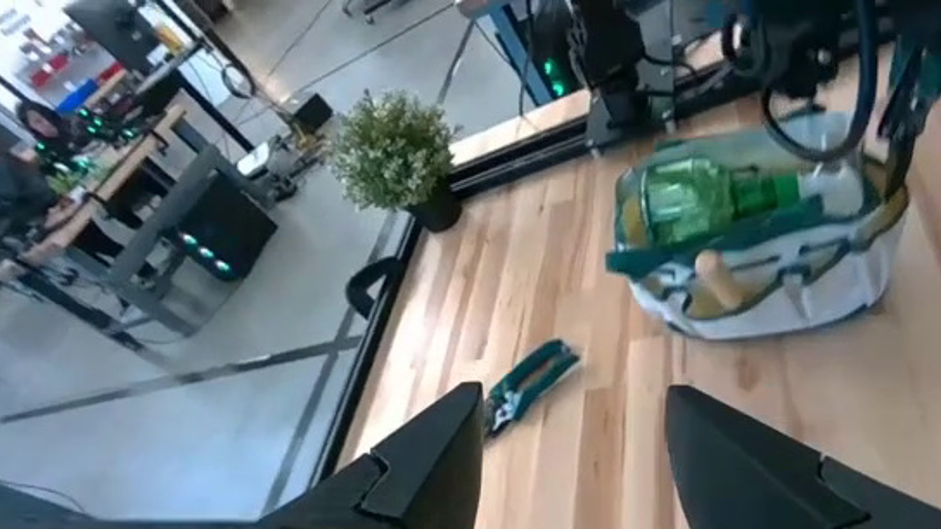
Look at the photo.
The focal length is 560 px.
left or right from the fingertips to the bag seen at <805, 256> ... Right
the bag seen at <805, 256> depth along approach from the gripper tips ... 28.5 cm
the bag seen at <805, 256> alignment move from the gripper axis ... Right by 18.9 cm, down by 3.9 cm
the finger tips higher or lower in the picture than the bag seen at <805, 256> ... Lower
